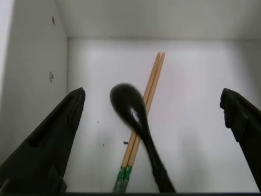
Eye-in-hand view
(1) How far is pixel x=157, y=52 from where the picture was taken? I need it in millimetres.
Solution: 265 mm.
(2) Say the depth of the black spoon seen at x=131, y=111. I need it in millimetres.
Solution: 220 mm.
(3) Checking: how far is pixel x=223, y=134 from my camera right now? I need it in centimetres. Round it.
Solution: 23 cm.
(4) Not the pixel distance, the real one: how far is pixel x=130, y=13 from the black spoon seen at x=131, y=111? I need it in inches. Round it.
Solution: 5 in.
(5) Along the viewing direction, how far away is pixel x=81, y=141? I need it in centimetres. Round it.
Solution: 22 cm.
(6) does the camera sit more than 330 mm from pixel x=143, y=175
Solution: No.
